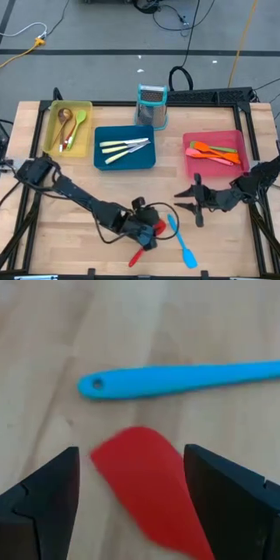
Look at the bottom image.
Question: Gripper-to-blue spatula located at 214,377 alignment offset, please. Measure in m. Round it.
Answer: 0.05 m to the right; 0.02 m up

Question: Camera-to-blue spatula located at 214,377 range? Measure in m. Round it.
Answer: 0.16 m

